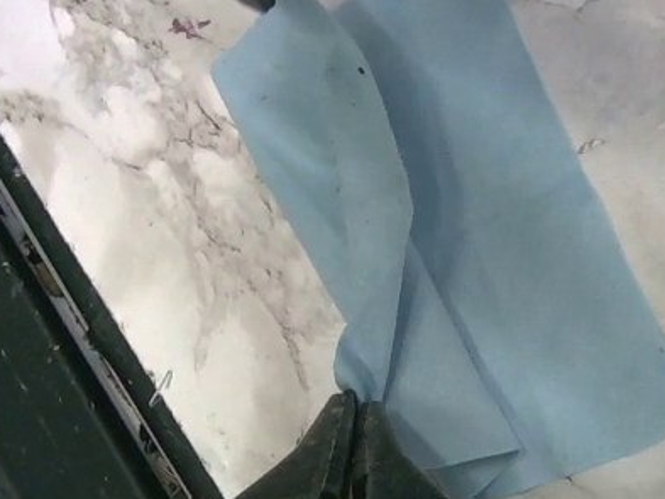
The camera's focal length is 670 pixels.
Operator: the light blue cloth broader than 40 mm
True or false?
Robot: True
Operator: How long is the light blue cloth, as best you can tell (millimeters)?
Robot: Approximately 134 mm
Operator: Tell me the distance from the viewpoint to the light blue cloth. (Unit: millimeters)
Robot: Approximately 171 mm
